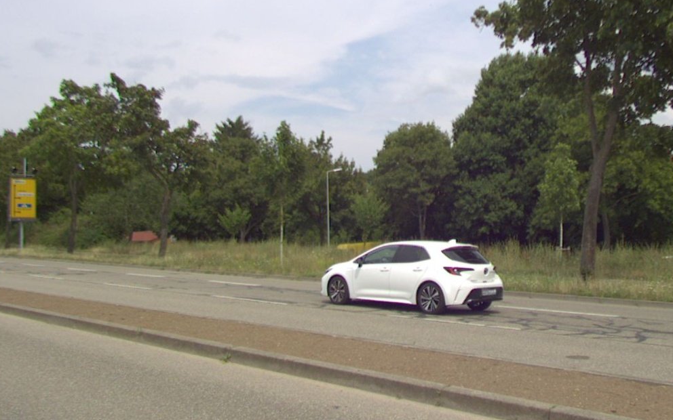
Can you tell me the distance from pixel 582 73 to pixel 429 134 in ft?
92.7

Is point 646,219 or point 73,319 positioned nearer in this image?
point 73,319

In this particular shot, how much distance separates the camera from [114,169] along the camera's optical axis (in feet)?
142

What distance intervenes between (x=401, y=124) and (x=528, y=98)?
967cm

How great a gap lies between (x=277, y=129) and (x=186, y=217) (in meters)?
48.5

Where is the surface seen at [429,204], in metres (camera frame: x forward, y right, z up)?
(45.60, 6.33, 0.32)

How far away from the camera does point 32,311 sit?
11.7 metres

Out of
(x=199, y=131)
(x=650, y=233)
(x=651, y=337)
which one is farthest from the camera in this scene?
(x=650, y=233)

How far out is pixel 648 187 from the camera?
36.0m

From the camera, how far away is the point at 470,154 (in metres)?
45.7

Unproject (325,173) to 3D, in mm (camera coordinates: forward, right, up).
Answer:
(54570, -729, 2899)

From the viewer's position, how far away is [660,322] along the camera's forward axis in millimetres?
11437

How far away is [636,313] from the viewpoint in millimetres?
13212

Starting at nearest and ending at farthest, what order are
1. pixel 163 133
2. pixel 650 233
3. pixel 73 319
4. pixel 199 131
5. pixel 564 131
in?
pixel 73 319, pixel 163 133, pixel 199 131, pixel 564 131, pixel 650 233

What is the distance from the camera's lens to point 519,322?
449 inches

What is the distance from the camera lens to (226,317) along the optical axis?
1170 cm

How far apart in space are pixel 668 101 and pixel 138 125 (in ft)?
86.7

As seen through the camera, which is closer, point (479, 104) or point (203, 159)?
point (203, 159)

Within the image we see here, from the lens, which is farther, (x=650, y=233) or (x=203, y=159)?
(x=650, y=233)

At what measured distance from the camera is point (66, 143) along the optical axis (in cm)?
4180

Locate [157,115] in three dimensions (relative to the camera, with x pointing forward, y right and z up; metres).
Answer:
(37.88, -9.66, 4.98)

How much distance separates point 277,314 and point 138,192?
50681 millimetres

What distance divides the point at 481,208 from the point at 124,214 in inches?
1191
